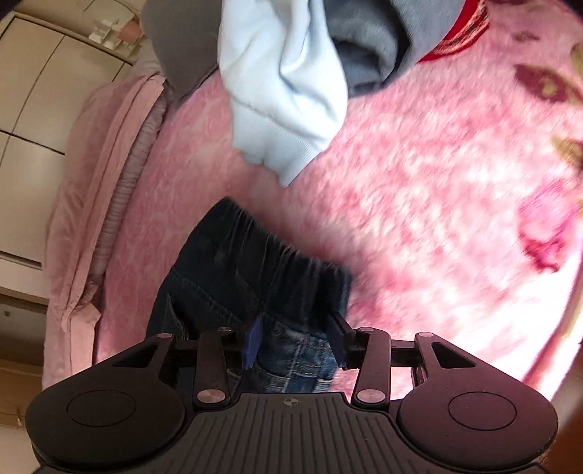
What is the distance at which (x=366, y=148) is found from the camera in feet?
0.713

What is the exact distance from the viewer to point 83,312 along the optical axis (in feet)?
1.850

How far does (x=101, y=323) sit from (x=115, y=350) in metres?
0.171

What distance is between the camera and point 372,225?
20.1 centimetres

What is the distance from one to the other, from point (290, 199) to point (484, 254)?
0.181 m

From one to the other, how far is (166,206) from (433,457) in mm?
508

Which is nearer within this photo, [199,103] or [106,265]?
[199,103]

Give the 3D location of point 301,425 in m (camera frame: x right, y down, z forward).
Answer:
(0.002, 0.036, 0.049)

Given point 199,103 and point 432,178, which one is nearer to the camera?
point 432,178

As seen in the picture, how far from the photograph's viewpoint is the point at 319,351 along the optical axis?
15.4 cm

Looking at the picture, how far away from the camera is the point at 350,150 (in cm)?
22.9

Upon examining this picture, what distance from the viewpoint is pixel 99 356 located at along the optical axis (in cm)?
56.4

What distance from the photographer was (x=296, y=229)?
0.249 m

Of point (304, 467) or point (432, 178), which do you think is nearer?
point (304, 467)

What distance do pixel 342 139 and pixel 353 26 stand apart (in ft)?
0.357

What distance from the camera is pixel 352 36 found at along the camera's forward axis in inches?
6.14

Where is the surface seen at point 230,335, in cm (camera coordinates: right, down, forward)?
(-2.3, 3.0, 9.6)
